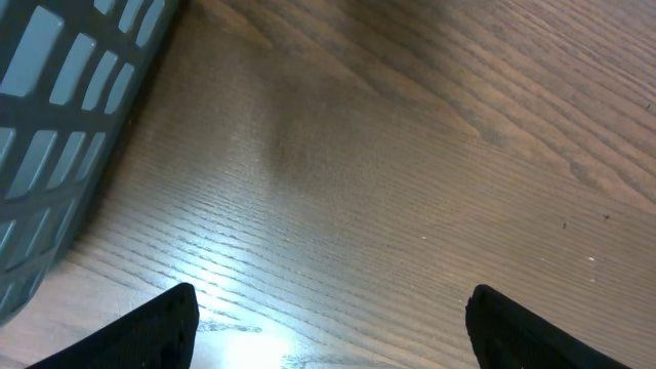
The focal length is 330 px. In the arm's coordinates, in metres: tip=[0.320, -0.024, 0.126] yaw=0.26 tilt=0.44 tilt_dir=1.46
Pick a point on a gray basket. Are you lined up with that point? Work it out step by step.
Gray basket: pixel (78, 45)
Where the gripper would land: (295, 222)
Gap right in the image ≈ -0.081 m
Gap up in the image ≈ 0.080 m
Image right, in the arm's axes = (cos(yaw), sin(yaw)) = (cos(0.26), sin(0.26)) = (0.966, 0.257)
Image up, in the arm's axes = (-sin(yaw), cos(yaw)) = (-0.257, 0.966)
Move = gap right × image right + gap up × image up = -0.081 × (0.966, 0.257) + 0.080 × (-0.257, 0.966) = (-0.099, 0.056) m
Target = tip + move = (0.320, -0.024) + (-0.099, 0.056) = (0.221, 0.032) m
Distance to move = √((-0.099)² + 0.056²) = 0.114 m
Lined up (within 0.02 m)? 0.114 ≥ 0.02, so no
